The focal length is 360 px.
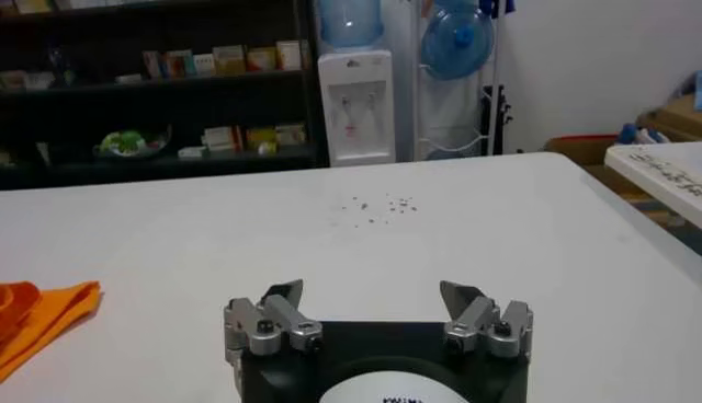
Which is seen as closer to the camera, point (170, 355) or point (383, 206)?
point (170, 355)

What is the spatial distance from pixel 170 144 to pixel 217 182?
157.5cm

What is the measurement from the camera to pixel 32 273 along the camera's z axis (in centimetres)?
43.5

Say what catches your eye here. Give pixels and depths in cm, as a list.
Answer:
- T-shirt [44,310]: 35.0 cm
- table [439,230]: 43.5 cm

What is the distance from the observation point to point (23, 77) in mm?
1791

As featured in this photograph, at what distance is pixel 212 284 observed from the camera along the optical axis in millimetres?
386

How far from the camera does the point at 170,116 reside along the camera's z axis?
192.7cm

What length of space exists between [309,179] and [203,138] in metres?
1.47

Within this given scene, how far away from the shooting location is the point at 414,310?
0.33m

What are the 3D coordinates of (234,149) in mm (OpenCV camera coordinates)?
(-631, -279, 1871)

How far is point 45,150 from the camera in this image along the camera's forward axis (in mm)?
1836

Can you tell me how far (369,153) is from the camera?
1.63 metres

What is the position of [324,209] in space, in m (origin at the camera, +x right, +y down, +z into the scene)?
(-0.044, 0.009, 0.508)

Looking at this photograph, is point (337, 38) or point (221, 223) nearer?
point (221, 223)

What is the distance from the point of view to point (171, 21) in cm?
172.9

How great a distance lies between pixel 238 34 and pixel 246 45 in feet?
0.19

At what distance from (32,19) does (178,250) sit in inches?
72.81
